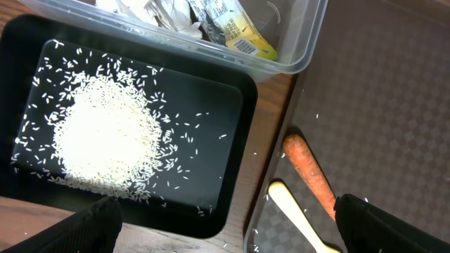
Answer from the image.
range to the carrot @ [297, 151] from gripper tips ... 197 millimetres
